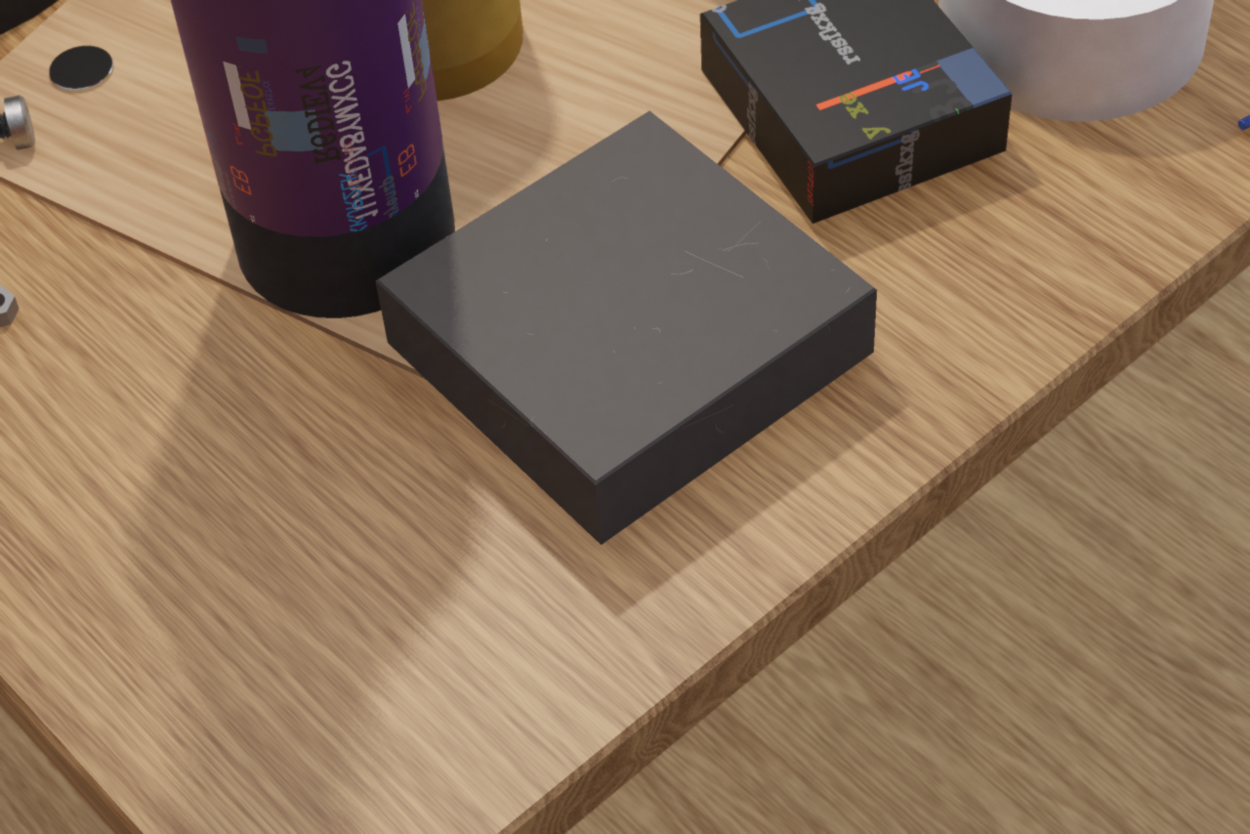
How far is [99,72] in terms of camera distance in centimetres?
87.1

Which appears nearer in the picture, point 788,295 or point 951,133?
point 788,295

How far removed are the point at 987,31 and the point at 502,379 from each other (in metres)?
0.23

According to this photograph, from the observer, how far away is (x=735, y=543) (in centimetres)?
72.9

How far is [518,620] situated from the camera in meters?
0.71

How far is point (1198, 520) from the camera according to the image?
5.679 feet

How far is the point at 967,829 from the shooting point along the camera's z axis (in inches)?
62.21

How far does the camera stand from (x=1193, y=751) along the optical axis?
1.61 metres

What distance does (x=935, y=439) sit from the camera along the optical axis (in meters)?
0.75

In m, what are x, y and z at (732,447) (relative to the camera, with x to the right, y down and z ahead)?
(0.034, 0.010, 0.745)

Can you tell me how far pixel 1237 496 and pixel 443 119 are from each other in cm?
104.6

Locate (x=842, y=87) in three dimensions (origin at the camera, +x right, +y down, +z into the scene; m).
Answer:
(0.075, -0.113, 0.808)

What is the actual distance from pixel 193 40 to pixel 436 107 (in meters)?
0.09

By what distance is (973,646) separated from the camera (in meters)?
1.67

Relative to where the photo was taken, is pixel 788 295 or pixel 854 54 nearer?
pixel 788 295

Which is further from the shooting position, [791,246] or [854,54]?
[854,54]

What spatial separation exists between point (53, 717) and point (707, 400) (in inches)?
8.57
